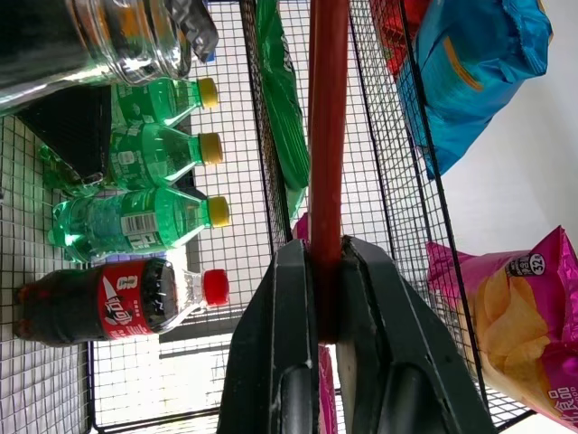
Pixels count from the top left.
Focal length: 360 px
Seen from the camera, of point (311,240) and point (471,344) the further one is point (471,344).
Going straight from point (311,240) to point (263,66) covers 0.176 m.
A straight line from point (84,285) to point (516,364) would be 0.321 m long.
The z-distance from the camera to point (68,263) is 0.332 m.
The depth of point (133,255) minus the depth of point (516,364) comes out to 0.076 m.
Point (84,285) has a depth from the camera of 0.259 m.
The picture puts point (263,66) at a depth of 0.226 m.
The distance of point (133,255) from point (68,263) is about 0.064 m.
